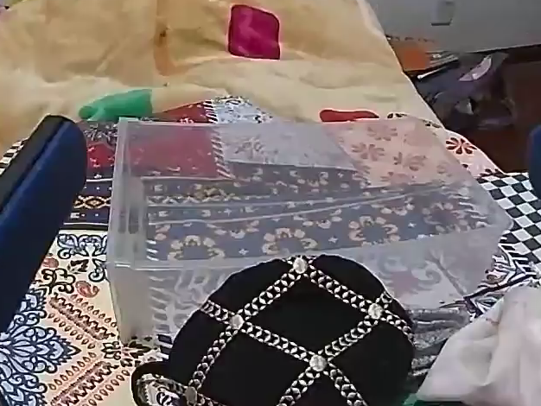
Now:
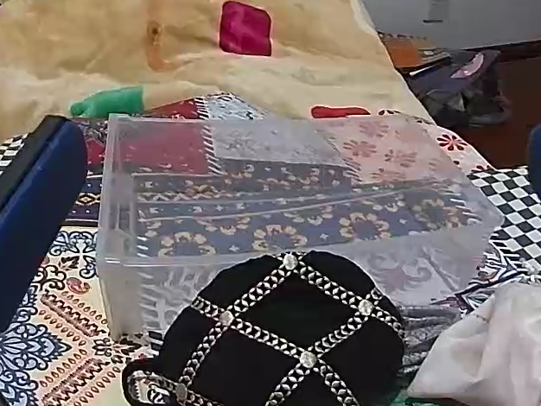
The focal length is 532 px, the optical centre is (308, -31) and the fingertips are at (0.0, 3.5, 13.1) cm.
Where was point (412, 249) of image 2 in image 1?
[421, 252]
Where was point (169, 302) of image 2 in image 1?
[179, 306]
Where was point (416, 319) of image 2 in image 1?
[426, 322]
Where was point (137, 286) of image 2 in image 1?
[147, 289]
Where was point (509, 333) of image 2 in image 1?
[518, 336]
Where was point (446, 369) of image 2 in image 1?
[455, 372]
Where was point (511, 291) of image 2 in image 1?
[519, 294]
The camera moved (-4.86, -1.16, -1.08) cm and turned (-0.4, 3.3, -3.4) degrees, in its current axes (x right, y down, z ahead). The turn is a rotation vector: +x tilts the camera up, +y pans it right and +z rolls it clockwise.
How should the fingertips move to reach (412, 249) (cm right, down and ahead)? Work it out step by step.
In image 1: (421, 252)
Lens distortion: too large to triangulate
Estimated depth ≈ 29.2 cm
Right of the camera ≈ 6.4 cm
Down from the camera ≈ 17.3 cm
From the fingertips = (right, down, depth) − fingertips = (6.4, 17.3, 29.2) − (0.0, 3.5, 13.1) = (6.4, 13.8, 16.1) cm
Would closing now pinch that exact spot? no
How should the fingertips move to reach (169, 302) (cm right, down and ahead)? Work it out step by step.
In image 1: (179, 306)
Lens distortion: too large to triangulate
Estimated depth ≈ 25.6 cm
Right of the camera ≈ -8.0 cm
Down from the camera ≈ 19.3 cm
From the fingertips = (right, down, depth) − fingertips = (-8.0, 19.3, 25.6) − (0.0, 3.5, 13.1) = (-8.0, 15.8, 12.5) cm
Would closing now pinch that exact spot? no
